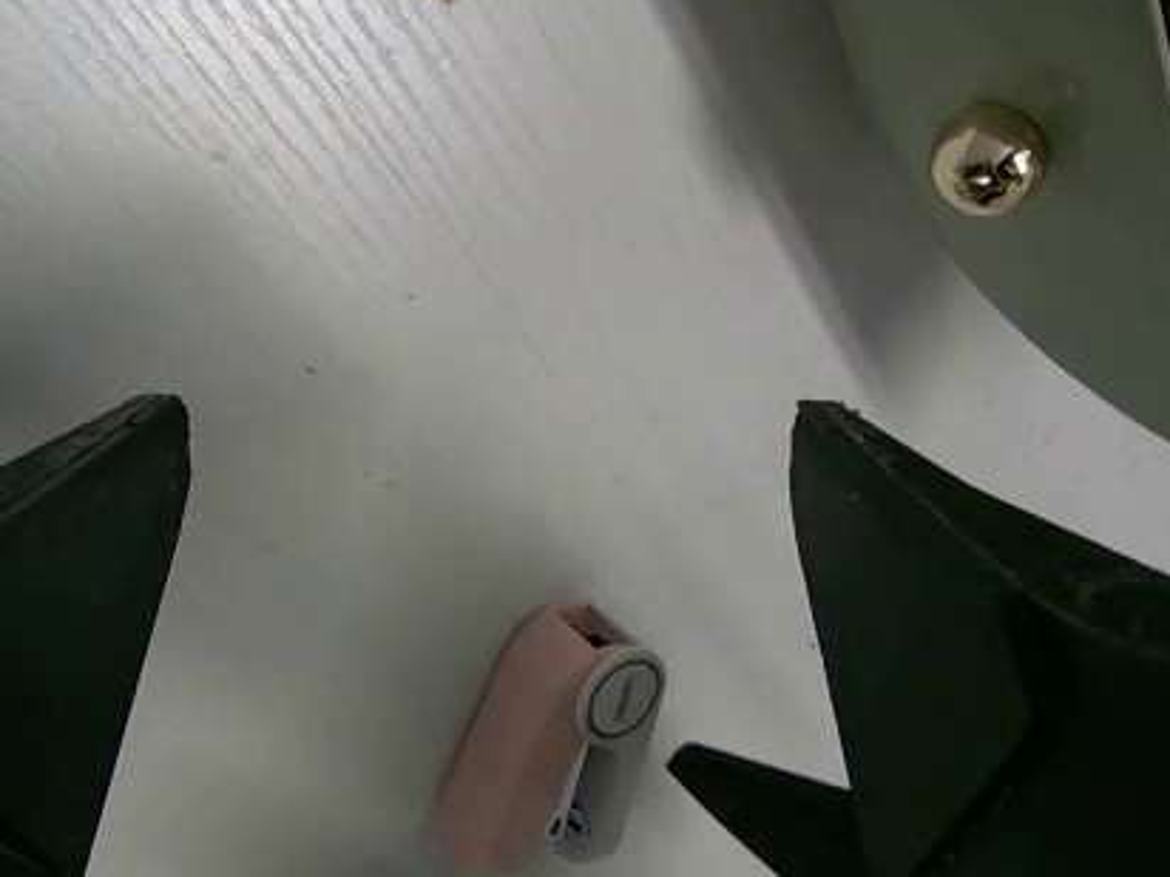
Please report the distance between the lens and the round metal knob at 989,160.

Looks like 8.8 inches.

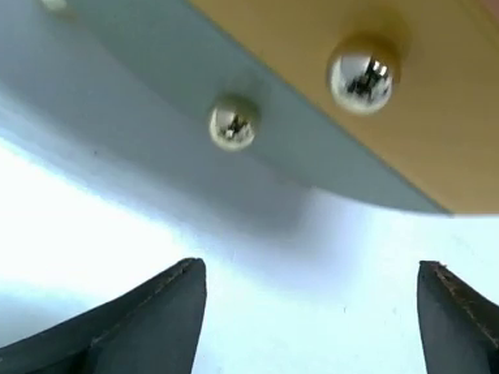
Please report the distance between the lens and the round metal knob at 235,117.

Looks like 8.2 inches.

